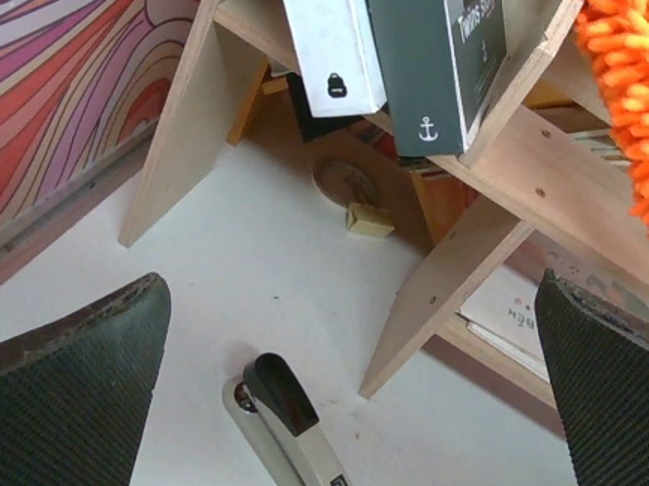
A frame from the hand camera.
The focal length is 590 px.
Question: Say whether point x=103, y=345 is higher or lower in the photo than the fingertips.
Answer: Lower.

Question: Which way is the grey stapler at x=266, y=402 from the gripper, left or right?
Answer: Left.

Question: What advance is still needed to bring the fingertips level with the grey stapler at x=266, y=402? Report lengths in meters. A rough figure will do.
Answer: 0.09 meters.

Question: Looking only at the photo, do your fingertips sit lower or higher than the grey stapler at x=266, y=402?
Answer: Higher.

